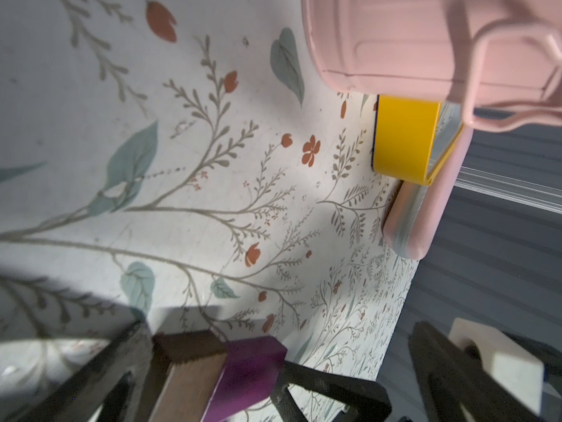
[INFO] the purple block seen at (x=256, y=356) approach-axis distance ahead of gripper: 22 millimetres
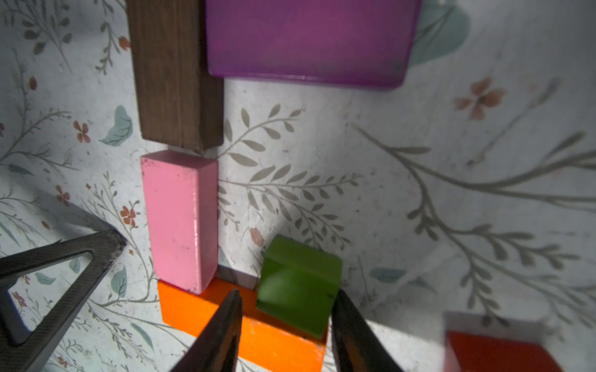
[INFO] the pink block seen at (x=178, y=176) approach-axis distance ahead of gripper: 14 millimetres
